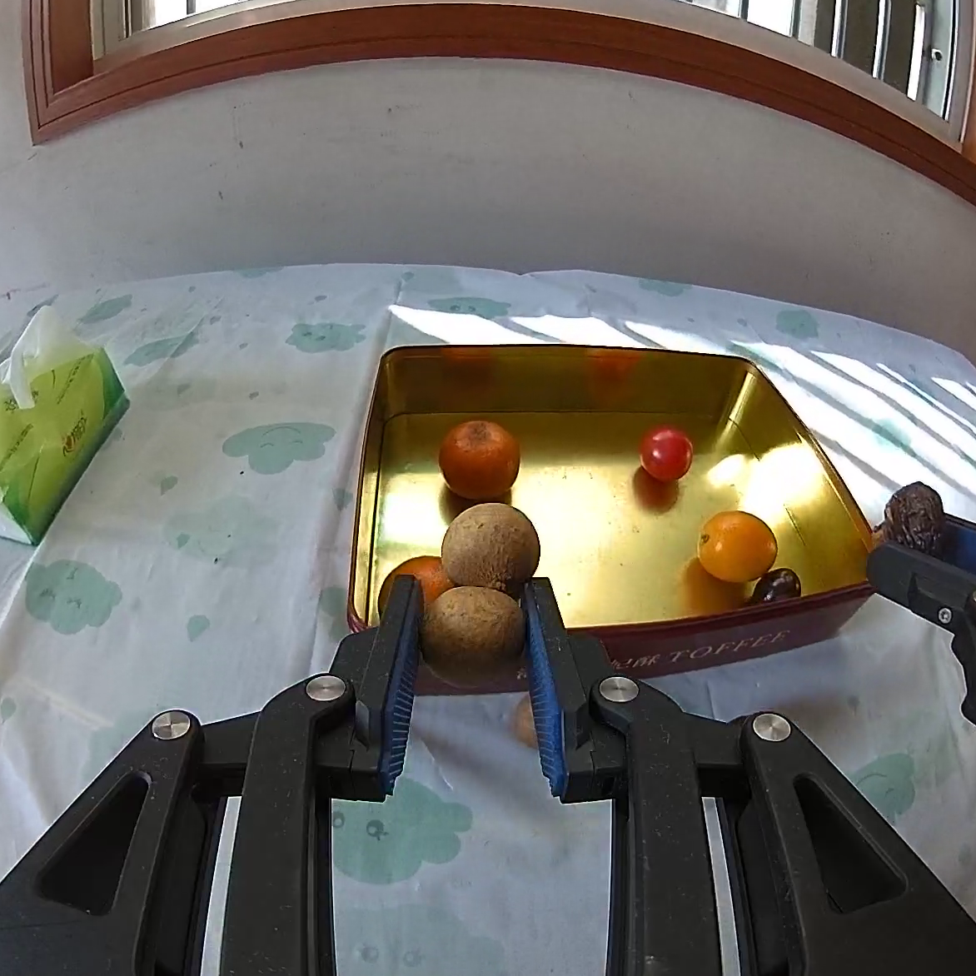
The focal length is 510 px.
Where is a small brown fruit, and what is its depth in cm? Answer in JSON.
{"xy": [491, 545], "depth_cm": 12.1}
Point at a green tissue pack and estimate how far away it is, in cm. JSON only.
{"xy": [52, 402], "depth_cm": 24.6}
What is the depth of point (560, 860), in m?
0.139
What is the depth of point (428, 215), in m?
0.572
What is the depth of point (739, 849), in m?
0.050
